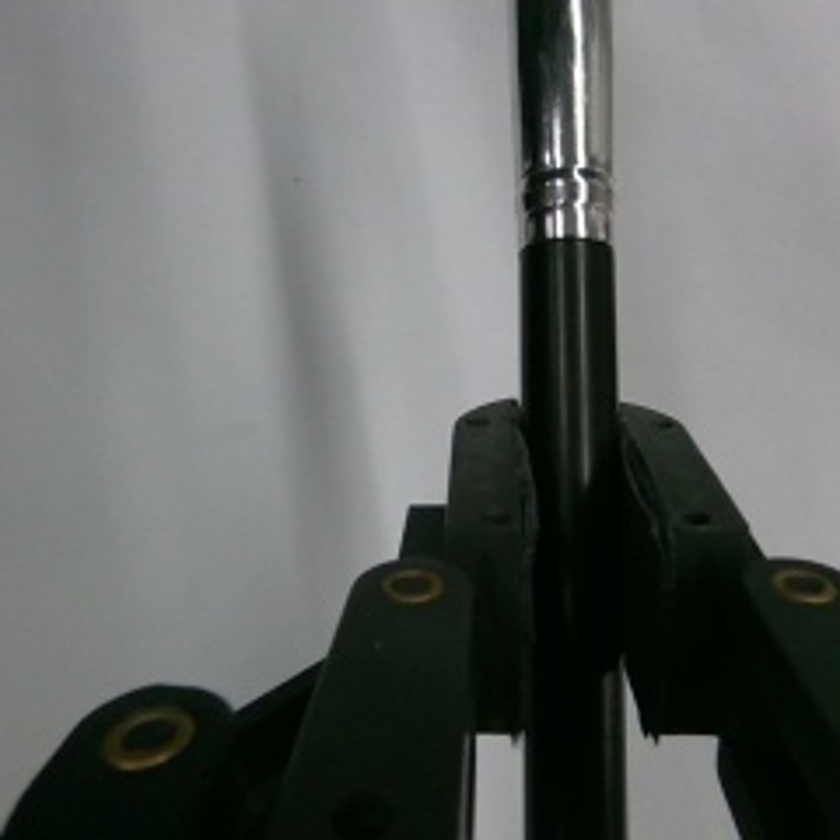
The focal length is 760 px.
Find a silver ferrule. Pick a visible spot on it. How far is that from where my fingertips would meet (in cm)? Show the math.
Where the fingertips would meet: at (558, 464), depth ~ 11.2 cm
Silver ferrule: at (565, 61), depth ~ 8.3 cm
Ahead = object depth - fingertip depth = 8.3 - 11.2 = -2.9 cm
Right of the fingertips ~ -0.2 cm
Down from the fingertips ~ -4.6 cm
Straight-line distance = sqrt(ahead**2 + right**2 + down**2) = sqrt((-2.9)**2 + (-0.2)**2 + (-4.6)**2) = 5.4 cm
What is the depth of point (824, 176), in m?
0.25
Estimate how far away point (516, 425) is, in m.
0.09
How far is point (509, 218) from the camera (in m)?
0.21
